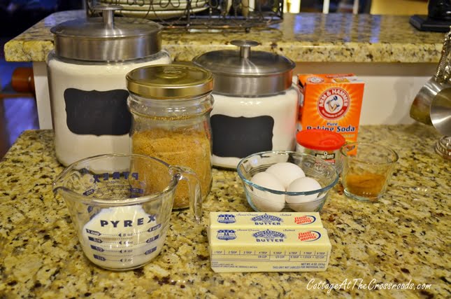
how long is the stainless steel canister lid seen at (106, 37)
5.4 inches

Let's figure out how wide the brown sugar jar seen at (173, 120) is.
4.1 inches

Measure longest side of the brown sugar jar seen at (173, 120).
7.1 inches

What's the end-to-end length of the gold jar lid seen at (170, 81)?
4.1 inches

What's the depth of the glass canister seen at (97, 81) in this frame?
37.9 inches

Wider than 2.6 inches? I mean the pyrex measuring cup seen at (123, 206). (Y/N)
Y

